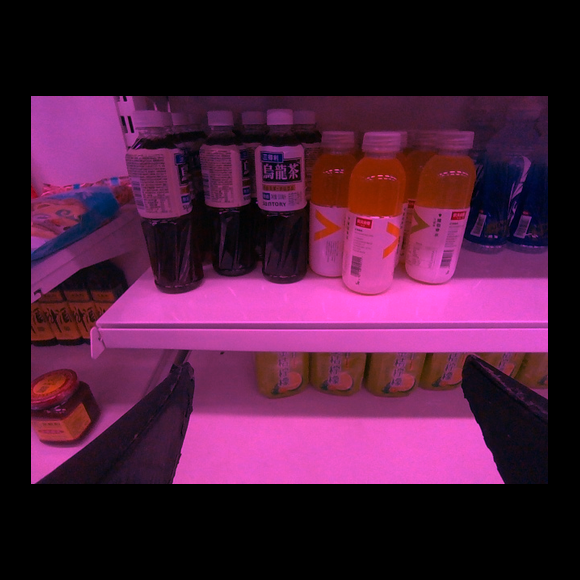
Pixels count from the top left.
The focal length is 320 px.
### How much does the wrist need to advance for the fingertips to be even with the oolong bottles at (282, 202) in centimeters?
Estimated 32.3 cm.

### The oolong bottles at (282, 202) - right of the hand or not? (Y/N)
N

